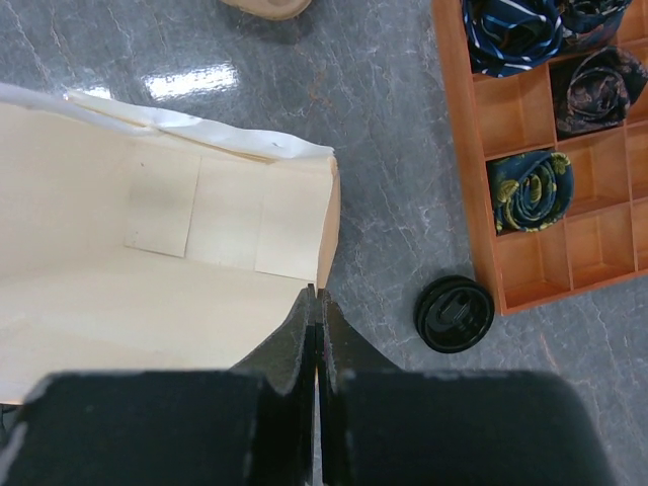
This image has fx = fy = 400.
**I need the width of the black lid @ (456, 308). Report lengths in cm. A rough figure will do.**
about 9 cm

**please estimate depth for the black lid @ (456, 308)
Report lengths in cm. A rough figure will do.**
about 46 cm

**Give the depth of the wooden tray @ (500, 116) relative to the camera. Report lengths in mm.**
about 447 mm

